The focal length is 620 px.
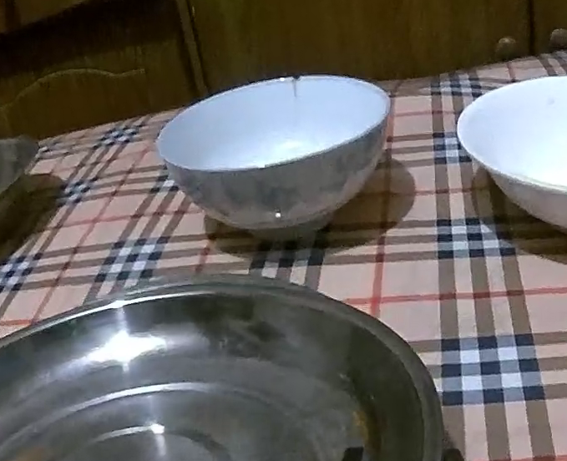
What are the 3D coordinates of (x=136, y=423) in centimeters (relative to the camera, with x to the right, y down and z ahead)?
(-5.6, 6.8, 21.6)

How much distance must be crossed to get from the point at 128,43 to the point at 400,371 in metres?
0.673

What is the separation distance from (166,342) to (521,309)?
0.160 m

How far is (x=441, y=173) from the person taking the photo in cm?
39.1

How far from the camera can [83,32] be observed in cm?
74.2

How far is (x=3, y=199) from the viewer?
42.3 cm

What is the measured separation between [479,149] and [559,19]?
392 mm

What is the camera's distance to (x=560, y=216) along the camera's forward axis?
28.1 centimetres

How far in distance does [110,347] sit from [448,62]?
54.3 centimetres

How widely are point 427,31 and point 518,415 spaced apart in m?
0.525

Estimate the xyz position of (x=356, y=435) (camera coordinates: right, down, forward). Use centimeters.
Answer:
(2.1, 6.0, 17.6)

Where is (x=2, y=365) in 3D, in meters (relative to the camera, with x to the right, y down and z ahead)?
(-0.115, 0.050, 0.229)

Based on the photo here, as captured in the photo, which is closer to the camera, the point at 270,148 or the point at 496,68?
the point at 270,148

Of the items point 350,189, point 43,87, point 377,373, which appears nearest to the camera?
point 377,373

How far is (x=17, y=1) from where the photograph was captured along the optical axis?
702mm

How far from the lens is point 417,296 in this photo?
0.971 ft

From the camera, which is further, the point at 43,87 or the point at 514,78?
the point at 43,87

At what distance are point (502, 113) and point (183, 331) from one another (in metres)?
0.232

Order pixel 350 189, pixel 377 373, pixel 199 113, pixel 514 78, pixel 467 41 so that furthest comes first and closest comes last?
pixel 467 41 → pixel 514 78 → pixel 199 113 → pixel 350 189 → pixel 377 373

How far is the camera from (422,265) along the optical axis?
31.7 cm

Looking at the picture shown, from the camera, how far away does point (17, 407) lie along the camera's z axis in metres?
0.223

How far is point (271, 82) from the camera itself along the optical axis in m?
0.405
